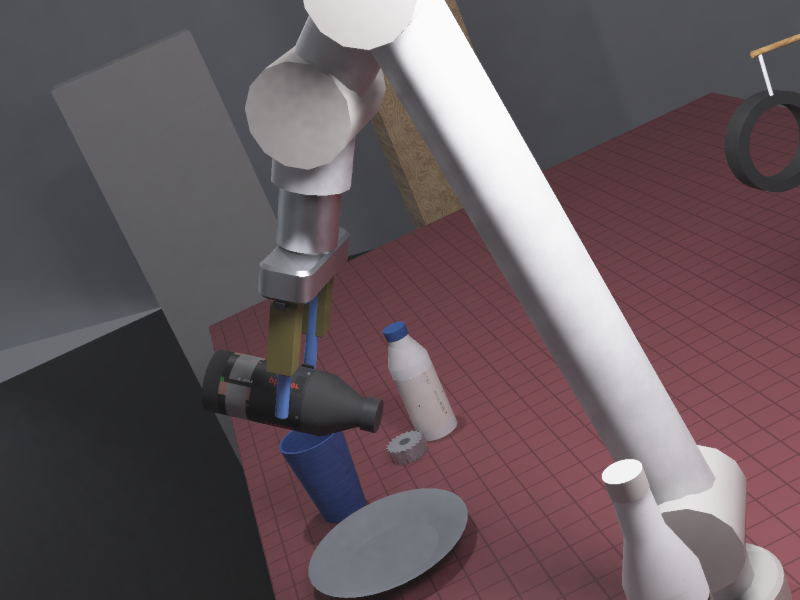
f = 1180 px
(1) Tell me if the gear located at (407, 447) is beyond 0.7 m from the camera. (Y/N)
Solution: Y
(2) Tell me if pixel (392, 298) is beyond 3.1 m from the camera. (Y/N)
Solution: N
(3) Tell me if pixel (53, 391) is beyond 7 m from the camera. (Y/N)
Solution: N
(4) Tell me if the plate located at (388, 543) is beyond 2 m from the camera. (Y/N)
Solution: N
